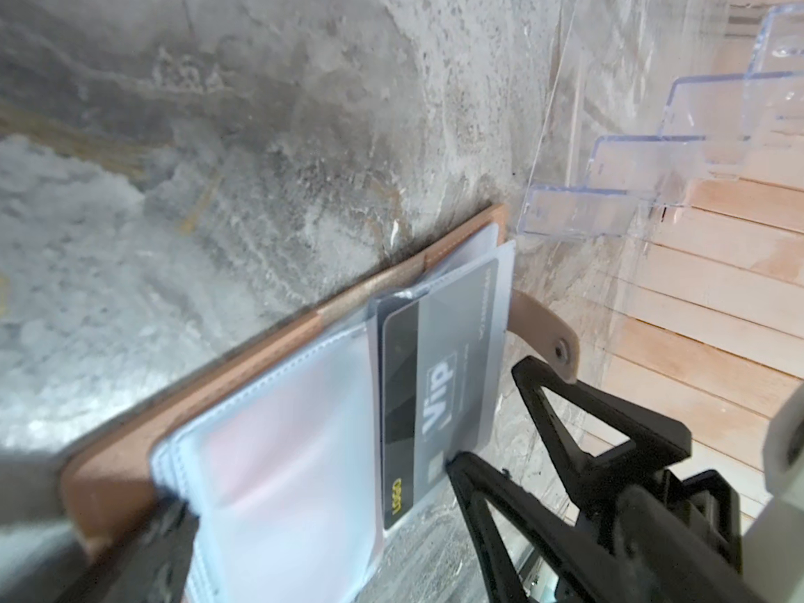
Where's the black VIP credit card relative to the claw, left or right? right
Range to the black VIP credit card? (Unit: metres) 0.160
